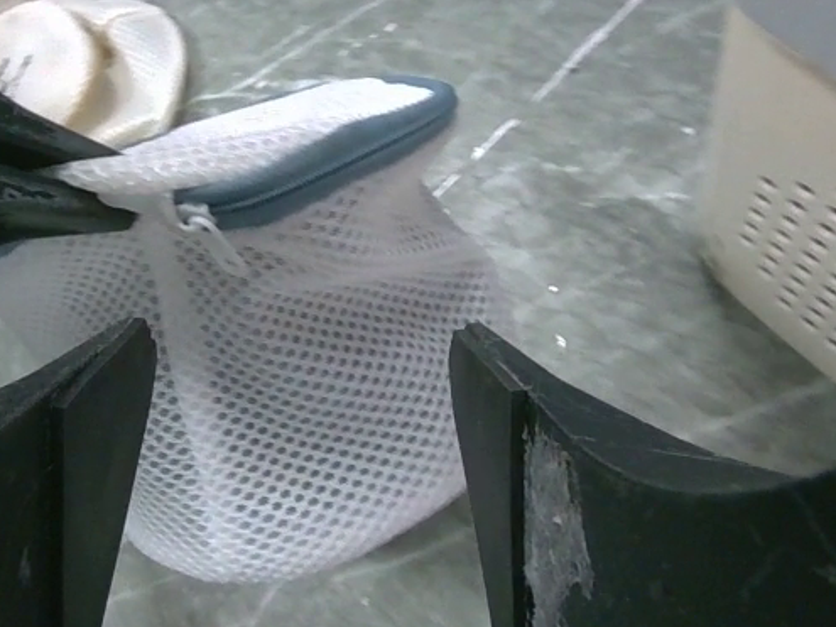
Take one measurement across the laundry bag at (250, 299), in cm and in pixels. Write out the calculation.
Real span ≈ 12.9 cm
Edge pixels: (192, 123), (337, 561)
Span in the image = √((337 − 192)² + (561 − 123)²) = 461 px
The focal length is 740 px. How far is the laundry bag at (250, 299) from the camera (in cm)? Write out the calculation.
Depth = focal length × real span / span in the image = 740 × 12.9 / 461 = 20.7 cm
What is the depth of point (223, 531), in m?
0.21
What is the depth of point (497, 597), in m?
0.11
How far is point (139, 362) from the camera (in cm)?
13.8
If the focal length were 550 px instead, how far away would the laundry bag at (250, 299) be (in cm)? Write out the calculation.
Depth = focal length × real span / span in the image = 550 × 12.9 / 461 = 15.4 cm
